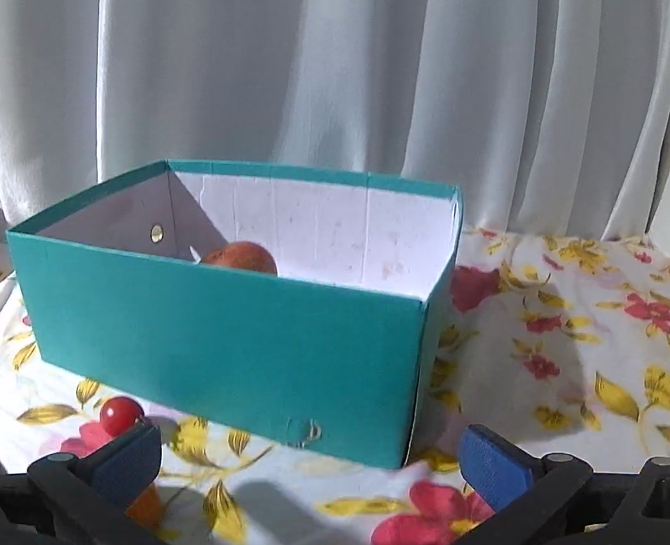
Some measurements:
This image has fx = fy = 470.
[request] Estimate how far from the lens pixel x=209, y=339 is. Answer in a sentence.
[reply] Its depth is about 9.6 inches.
[request] How distant is pixel x=233, y=422 from pixel x=292, y=131? Tell me briefly.
[reply] Straight line: 13.9 inches.
[request] How far off is pixel x=410, y=326 from whoever took this picture? Answer in a sentence.
[reply] Pixel x=410, y=326 sits about 8.1 inches away.
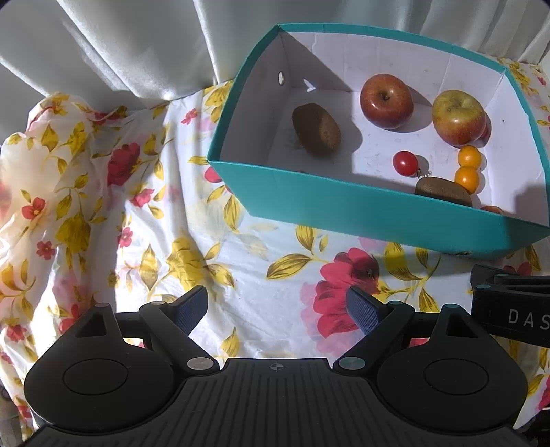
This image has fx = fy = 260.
[request] Estimate how far from the lens pixel x=441, y=317 is. Answer in a sentence.
[reply] Its depth is about 3.1 inches.
[request] How distant is pixel x=303, y=100 from pixel x=441, y=317? Tell me briefly.
[reply] Straight line: 12.3 inches.
[request] How far off is pixel x=464, y=288 from whoever took this picture? Answer in a sentence.
[reply] Pixel x=464, y=288 sits about 8.1 inches away.
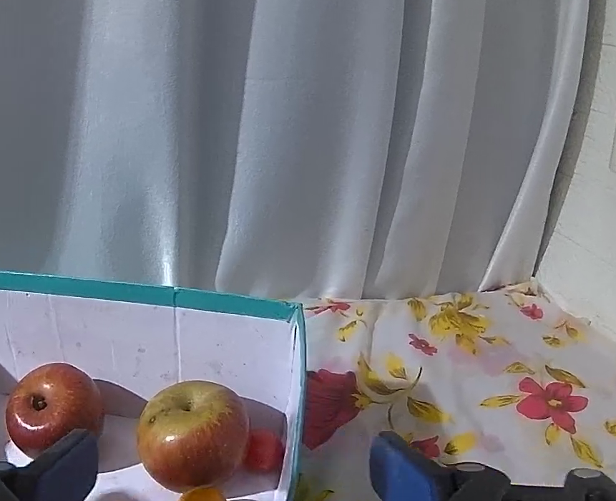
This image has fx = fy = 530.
[request] Estimate how far from the lens pixel x=569, y=452 is. Answer in a sentence.
[reply] Its depth is about 14.2 inches.
[request] How distant is pixel x=218, y=383 from pixel x=8, y=291? Tell me briefly.
[reply] Straight line: 6.2 inches.
[request] How far off is pixel x=305, y=237 from whoever took this picture? Answer in a sentence.
[reply] Pixel x=305, y=237 sits about 19.7 inches away.
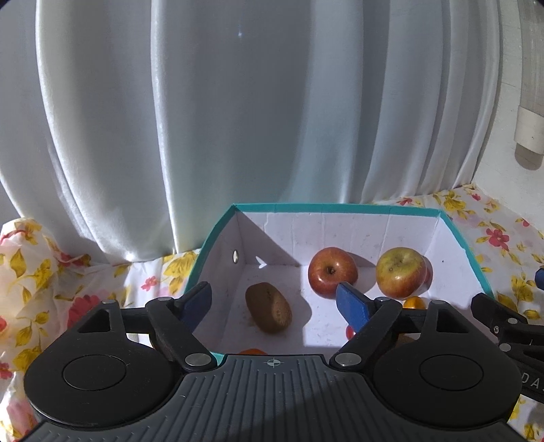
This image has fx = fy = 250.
[request] Estimate how far from the lens pixel x=222, y=225 is. Answer in a sentence.
[reply] Its depth is about 11.9 inches.
[request] How distant is pixel x=222, y=225 from pixel x=191, y=356? Tell me briefly.
[reply] Straight line: 9.7 inches.
[request] How far off is pixel x=273, y=337 from whoever took this picture? Answer in a sentence.
[reply] Pixel x=273, y=337 sits about 11.1 inches away.
